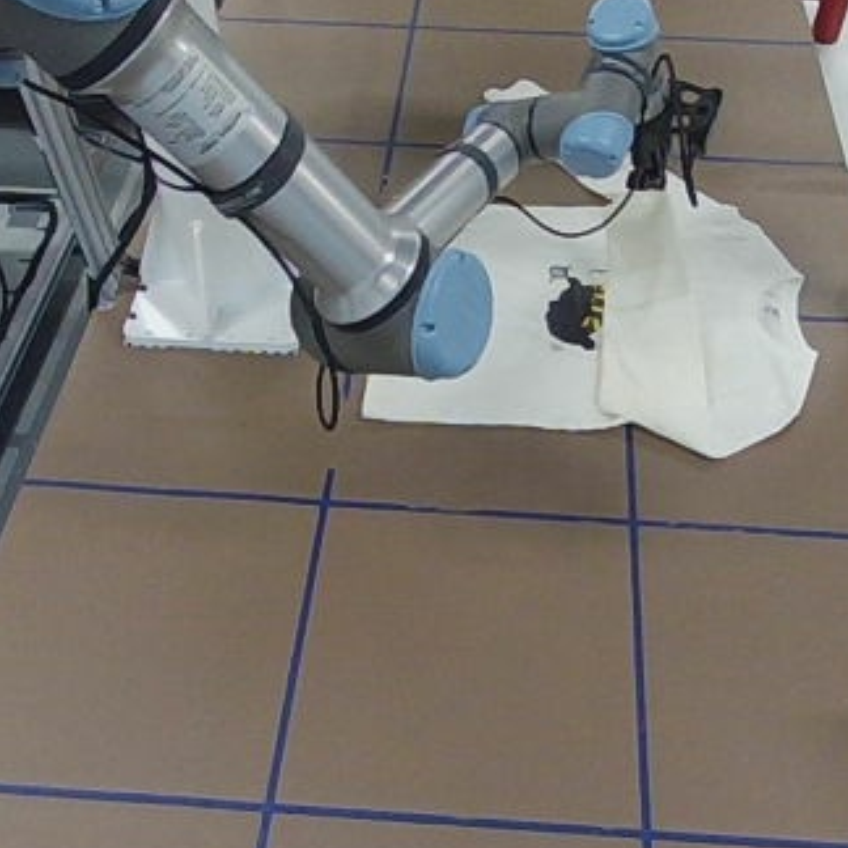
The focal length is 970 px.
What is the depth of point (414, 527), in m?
1.235
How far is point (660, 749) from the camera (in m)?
1.064
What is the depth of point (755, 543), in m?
1.226
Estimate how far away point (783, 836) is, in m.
1.009
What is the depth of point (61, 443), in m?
1.312
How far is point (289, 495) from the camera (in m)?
1.266
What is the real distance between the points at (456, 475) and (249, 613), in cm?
33.0
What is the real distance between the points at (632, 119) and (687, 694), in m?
0.650
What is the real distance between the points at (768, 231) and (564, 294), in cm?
38.1
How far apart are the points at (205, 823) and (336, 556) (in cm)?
35.8
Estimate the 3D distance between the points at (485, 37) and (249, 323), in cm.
92.6
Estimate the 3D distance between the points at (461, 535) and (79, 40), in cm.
74.2
